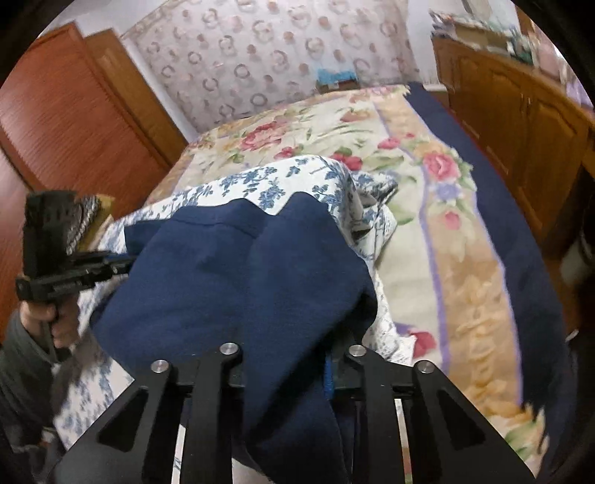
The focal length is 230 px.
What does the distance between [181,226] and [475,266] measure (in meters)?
0.477

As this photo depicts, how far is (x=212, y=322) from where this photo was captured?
0.121m

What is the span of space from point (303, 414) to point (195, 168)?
1.206 meters

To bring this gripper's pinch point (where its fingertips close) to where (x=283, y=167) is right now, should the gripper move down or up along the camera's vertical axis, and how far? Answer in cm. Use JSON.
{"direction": "up", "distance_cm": 12.7}

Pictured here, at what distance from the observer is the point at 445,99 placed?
1231 millimetres

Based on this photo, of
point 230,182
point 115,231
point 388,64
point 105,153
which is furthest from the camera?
point 388,64

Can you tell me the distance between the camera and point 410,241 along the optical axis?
1.383 ft

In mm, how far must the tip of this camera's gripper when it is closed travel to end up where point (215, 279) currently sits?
52

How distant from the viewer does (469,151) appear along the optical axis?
507 millimetres

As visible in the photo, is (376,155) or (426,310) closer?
(426,310)

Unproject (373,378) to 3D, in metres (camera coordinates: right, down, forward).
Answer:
(0.027, 0.044, 0.064)

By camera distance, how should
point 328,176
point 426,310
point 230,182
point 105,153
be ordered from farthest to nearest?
point 105,153, point 426,310, point 230,182, point 328,176

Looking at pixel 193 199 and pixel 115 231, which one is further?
pixel 115 231

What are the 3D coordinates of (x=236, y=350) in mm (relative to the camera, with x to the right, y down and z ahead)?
(-21, 39, 79)

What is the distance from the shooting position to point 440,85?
1.214 m

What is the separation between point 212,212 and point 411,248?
1.265 feet

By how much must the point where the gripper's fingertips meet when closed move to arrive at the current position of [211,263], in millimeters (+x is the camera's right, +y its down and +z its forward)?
(-53, -26, 15)

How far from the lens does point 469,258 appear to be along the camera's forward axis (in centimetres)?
35.1

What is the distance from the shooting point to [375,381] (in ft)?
0.205

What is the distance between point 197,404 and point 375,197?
496mm

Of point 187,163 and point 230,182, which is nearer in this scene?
point 230,182

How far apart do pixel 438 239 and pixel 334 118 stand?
73.5 cm

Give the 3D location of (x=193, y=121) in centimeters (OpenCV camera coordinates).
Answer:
(-98.1, -125.3, 190.4)

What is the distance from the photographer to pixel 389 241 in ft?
1.432

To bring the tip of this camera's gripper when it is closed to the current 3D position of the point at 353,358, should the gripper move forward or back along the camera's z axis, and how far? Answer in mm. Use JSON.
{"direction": "back", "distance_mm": 54}

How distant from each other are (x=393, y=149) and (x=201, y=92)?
1.890m

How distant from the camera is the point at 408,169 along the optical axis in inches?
21.25
